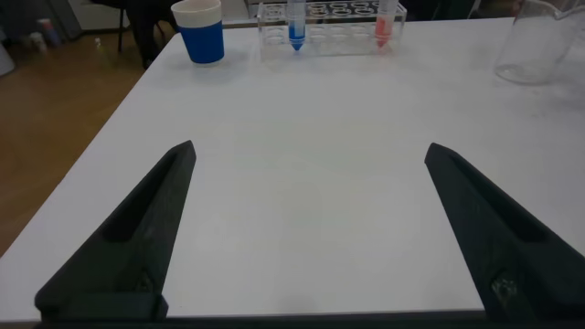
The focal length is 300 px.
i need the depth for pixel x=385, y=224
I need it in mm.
258 mm
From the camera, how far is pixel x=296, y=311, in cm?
20.7 cm
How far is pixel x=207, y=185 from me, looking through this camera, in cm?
30.1 cm
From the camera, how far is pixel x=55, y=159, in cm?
145.5 cm
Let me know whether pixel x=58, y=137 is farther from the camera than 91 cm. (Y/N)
Y
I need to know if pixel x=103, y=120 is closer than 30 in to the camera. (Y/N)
N
